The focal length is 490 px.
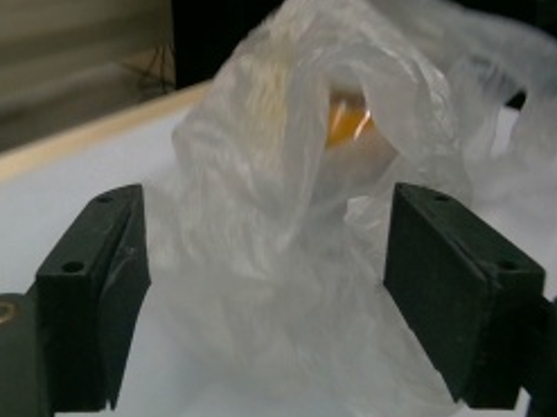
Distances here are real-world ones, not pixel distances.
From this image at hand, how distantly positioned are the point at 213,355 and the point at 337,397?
0.245 ft

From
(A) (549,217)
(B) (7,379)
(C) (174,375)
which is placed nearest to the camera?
(B) (7,379)

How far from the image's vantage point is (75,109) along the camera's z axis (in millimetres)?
2015

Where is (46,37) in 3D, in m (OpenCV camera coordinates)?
(-0.786, -0.582, 1.557)

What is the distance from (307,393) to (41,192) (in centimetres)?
27.0

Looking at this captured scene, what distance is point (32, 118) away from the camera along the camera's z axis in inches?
74.15

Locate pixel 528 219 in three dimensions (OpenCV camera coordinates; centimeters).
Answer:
(21.4, 0.9, 44.9)

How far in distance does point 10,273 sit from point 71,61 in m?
1.59

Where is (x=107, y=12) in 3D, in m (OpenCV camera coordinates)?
(-0.640, -0.735, 1.741)

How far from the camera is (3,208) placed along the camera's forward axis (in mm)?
372

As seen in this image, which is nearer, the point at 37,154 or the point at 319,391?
the point at 319,391

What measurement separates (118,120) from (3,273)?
0.28 metres

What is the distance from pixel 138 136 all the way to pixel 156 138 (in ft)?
0.07

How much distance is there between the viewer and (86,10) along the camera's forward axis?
165.7 centimetres

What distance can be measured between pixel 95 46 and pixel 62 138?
1436 mm

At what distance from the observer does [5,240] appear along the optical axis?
13.52 inches

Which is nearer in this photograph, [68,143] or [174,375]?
[174,375]

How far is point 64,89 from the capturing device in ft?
6.91

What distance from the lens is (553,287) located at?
1.256 feet

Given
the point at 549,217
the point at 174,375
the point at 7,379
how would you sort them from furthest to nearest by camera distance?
the point at 549,217 → the point at 174,375 → the point at 7,379

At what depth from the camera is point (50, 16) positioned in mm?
1543

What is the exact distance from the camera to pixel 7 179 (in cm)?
40.6
